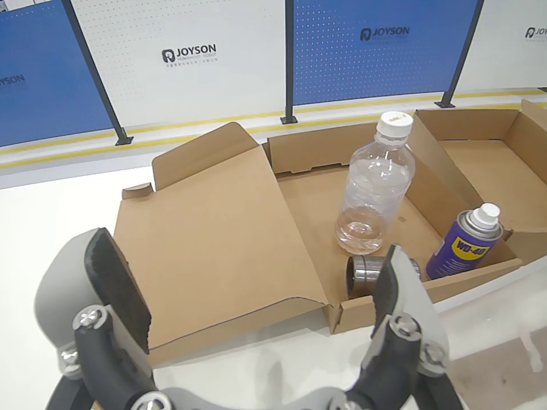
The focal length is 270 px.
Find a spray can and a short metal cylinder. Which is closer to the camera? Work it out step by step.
Spray can: at (475, 229), depth ≈ 26.3 cm
Short metal cylinder: at (362, 269), depth ≈ 29.7 cm
Comparison: 26.3 < 29.7
Answer: spray can
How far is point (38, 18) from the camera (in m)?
1.659
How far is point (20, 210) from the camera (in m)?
0.499
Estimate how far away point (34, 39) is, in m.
1.740
